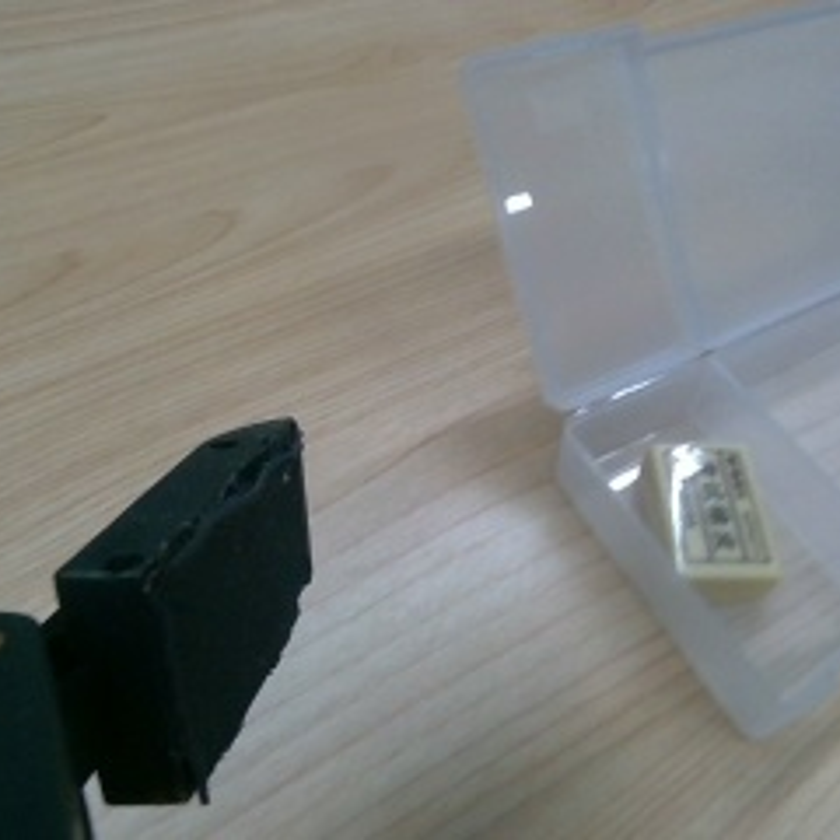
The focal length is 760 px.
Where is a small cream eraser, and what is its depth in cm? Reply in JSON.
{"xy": [701, 498], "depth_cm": 16.1}
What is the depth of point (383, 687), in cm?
14.3
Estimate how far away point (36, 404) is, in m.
0.171
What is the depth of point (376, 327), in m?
0.197
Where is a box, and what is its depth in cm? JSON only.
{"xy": [831, 253], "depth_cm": 19.5}
